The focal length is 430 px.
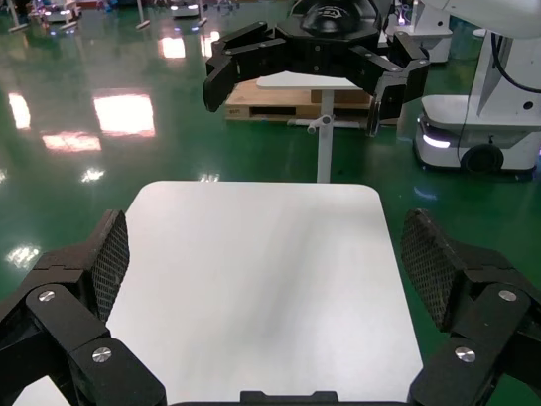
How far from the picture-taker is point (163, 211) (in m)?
0.869

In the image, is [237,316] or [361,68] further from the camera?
[237,316]

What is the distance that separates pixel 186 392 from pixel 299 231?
1.303 ft

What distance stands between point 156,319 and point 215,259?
0.165m

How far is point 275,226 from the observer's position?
86.2 cm

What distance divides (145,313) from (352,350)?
31.2 centimetres

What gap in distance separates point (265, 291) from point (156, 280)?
18.3cm

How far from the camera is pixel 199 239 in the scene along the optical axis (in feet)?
2.654

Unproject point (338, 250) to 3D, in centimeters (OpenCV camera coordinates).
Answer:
(12.4, 8.8, 81.7)

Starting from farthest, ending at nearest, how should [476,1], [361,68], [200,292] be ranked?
[200,292] → [476,1] → [361,68]

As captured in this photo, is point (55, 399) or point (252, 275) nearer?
point (55, 399)

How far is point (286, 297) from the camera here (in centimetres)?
70.9

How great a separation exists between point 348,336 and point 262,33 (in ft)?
1.600

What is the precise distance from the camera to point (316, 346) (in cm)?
63.2

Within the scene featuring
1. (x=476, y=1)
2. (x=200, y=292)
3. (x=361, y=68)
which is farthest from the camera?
(x=200, y=292)

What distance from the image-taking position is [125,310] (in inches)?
25.53

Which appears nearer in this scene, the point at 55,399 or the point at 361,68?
the point at 361,68

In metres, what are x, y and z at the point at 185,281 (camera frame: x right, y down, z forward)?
(-0.144, 0.131, 0.713)

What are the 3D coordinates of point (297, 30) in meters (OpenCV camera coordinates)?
(0.018, -0.119, 0.299)

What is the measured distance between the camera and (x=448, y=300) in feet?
0.421

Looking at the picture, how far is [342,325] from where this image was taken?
2.198ft

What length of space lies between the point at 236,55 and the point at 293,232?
23.53 inches

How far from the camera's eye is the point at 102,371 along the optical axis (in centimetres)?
8.2
